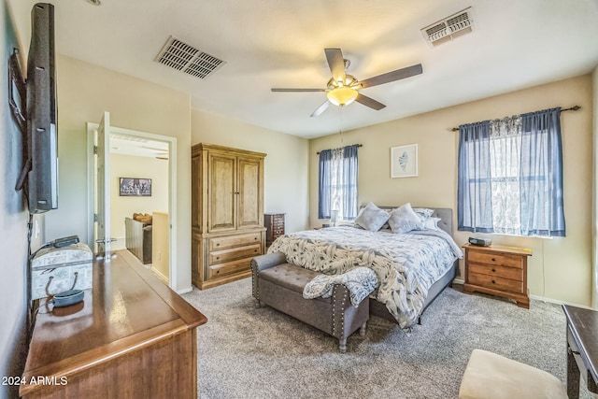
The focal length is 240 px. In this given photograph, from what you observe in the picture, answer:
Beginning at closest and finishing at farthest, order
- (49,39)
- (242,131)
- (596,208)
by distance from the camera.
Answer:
1. (49,39)
2. (596,208)
3. (242,131)

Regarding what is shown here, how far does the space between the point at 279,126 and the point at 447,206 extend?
3.54 meters

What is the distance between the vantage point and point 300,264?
3.09 m

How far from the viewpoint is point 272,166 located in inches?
217

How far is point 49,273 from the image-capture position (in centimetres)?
130

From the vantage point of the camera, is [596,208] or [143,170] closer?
[596,208]

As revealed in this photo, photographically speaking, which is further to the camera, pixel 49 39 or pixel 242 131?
pixel 242 131

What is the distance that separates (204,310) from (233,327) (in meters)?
0.60

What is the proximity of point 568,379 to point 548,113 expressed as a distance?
10.7 ft

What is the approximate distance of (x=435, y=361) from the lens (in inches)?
80.6

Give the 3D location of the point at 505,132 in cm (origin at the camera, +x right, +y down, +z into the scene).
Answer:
(297, -97, 351)

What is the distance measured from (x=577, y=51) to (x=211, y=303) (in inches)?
196

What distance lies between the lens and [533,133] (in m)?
3.28

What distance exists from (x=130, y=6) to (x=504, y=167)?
471 cm

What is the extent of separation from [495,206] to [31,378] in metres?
4.67

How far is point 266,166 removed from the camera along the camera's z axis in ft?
17.7

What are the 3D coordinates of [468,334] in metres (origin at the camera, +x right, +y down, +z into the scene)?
(1.70, 1.35, 2.45)

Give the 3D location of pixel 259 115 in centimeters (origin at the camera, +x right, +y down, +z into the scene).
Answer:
(-74, -156, 452)

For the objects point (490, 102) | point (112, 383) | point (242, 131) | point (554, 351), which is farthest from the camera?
point (242, 131)

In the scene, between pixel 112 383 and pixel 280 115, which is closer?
pixel 112 383

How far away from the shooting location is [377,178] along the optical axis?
4984 millimetres

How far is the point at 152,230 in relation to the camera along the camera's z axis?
4.49 meters

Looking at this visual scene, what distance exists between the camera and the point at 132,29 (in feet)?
7.23
